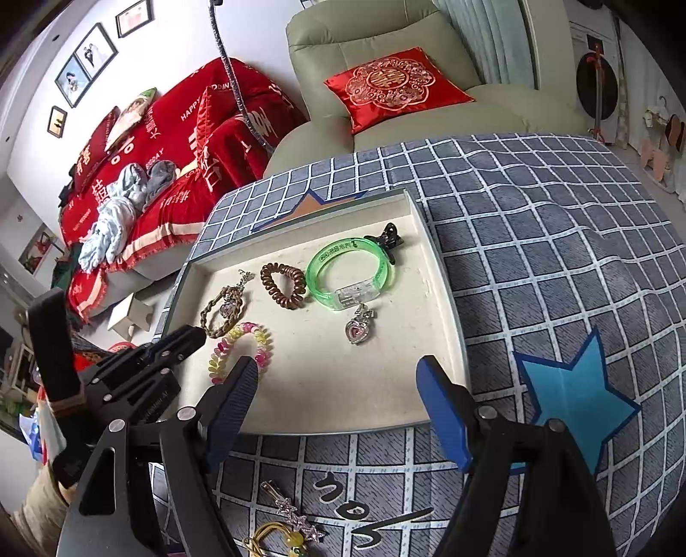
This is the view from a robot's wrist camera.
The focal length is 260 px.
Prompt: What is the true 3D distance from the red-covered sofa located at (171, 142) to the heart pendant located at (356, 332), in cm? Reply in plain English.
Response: Best guess: 168.0 cm.

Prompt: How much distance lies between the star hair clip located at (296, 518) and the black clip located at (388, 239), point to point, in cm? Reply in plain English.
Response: Just about 24.5 cm.

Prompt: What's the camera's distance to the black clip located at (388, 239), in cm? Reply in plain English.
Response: 23.3 cm from the camera.

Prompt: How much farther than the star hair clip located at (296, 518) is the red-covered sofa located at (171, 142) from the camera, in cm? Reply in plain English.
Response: I'd say 102.9 cm.

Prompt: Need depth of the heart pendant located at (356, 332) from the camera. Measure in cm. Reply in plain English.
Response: About 20.7 cm.

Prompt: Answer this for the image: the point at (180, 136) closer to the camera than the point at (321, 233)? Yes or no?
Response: no

